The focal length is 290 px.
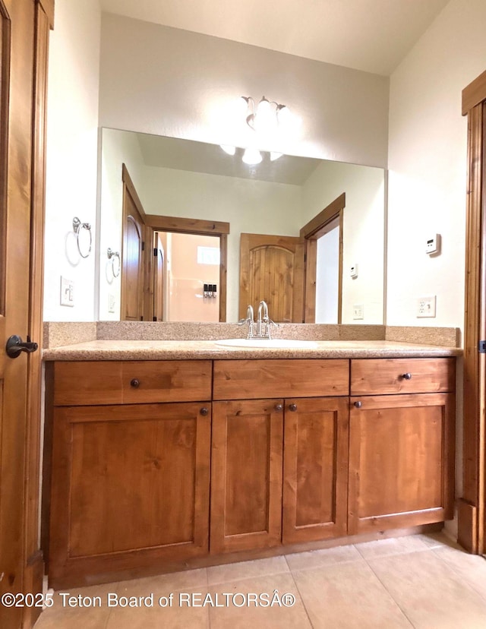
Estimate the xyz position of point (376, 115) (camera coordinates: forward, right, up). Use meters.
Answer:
(1.86, 0.85, 1.27)

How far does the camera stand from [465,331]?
1321 mm

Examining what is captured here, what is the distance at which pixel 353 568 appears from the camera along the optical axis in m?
1.18

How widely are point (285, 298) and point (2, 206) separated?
4.35ft

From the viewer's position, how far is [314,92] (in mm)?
1752

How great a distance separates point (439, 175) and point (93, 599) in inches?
93.0

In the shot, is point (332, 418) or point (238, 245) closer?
point (332, 418)

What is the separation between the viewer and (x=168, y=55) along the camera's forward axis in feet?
5.10

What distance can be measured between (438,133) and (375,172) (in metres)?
0.40

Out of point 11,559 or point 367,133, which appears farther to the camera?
point 367,133

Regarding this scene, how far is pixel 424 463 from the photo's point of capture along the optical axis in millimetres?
1310

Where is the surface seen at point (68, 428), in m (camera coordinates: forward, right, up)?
(1.00, -0.60, -0.39)

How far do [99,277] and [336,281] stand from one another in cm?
137

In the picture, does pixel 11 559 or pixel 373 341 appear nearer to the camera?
pixel 11 559

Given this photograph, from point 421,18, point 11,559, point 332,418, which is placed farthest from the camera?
point 421,18

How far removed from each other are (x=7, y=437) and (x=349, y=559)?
1.37m

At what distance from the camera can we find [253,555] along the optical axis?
121 centimetres

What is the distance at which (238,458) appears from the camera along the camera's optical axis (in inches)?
44.3

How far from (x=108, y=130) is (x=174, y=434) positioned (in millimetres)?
1516

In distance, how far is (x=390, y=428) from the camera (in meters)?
1.27

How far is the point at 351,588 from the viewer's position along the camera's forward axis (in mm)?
1086

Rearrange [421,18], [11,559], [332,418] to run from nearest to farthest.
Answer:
[11,559] → [332,418] → [421,18]

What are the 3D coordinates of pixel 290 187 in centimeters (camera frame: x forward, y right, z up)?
(175, 29, 76)
